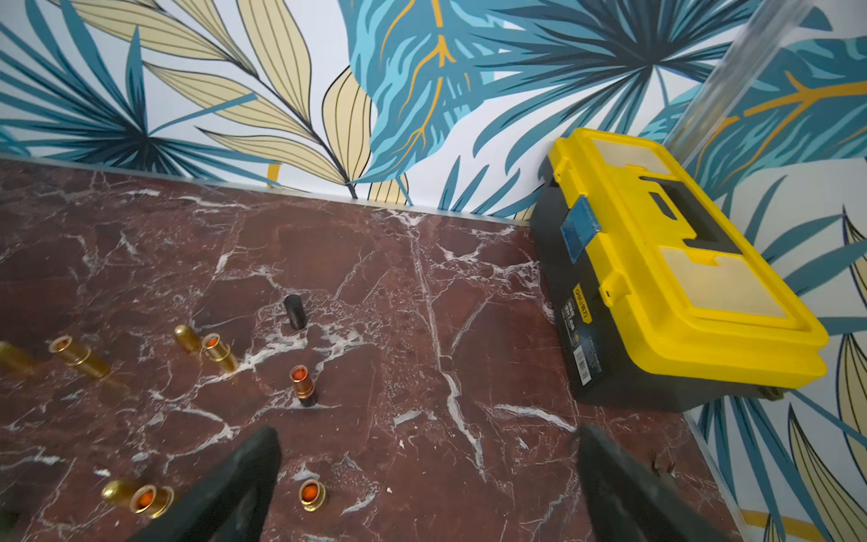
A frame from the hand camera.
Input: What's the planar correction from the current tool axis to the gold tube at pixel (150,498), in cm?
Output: Move the gripper 21.7cm to the left and 17.0cm down.
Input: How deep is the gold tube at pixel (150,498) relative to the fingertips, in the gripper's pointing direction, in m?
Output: Approx. 0.073m.
